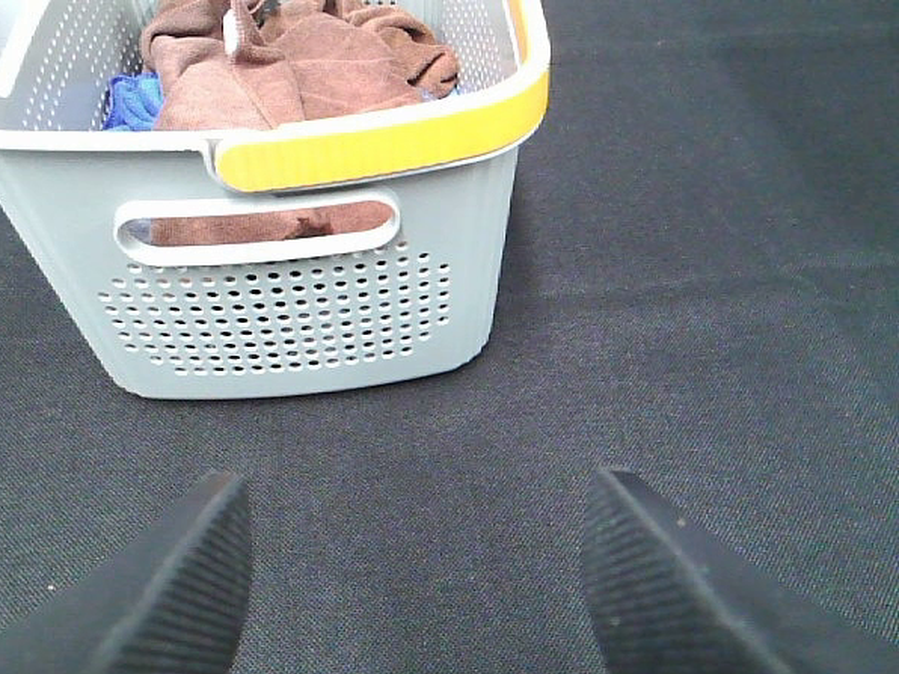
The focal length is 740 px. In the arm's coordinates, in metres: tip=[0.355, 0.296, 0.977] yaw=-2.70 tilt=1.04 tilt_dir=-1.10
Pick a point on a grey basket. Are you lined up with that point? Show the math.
Grey basket: pixel (312, 309)
Going straight down, the gripper lands: below the image
Offset right in the image ≈ -0.053 m
Offset up in the image ≈ 0.189 m
Image right, in the arm's axes = (cos(yaw), sin(yaw)) = (cos(-2.70), sin(-2.70)) = (-0.904, -0.427)
Image up, in the arm's axes = (-sin(yaw), cos(yaw)) = (0.427, -0.904)
Move = offset right · image right + offset up · image up = -0.053 · (-0.904, -0.427) + 0.189 · (0.427, -0.904) = (0.129, -0.148) m
Target = tip + move = (0.355, 0.296) + (0.129, -0.148) = (0.484, 0.148) m
Length of the move = √(0.129² + (-0.148)²) = 0.196 m
Lined up (within 0.02 m)? 0.196 ≥ 0.02, so no
